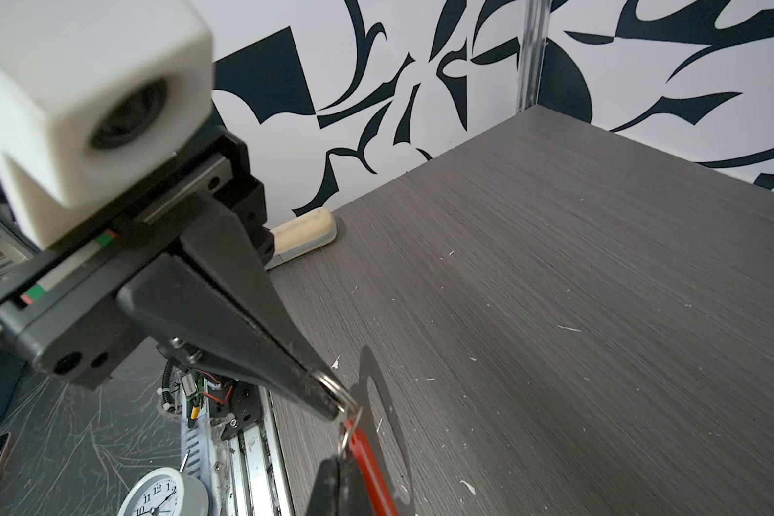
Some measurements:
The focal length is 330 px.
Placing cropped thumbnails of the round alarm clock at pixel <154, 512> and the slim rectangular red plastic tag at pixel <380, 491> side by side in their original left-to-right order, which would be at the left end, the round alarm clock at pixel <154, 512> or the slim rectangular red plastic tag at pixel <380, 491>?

The round alarm clock.

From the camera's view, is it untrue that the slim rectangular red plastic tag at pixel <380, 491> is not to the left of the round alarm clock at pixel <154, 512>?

No.

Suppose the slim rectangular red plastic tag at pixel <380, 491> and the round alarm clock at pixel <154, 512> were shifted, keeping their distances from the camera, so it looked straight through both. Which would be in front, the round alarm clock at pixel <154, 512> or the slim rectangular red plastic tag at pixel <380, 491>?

The slim rectangular red plastic tag.

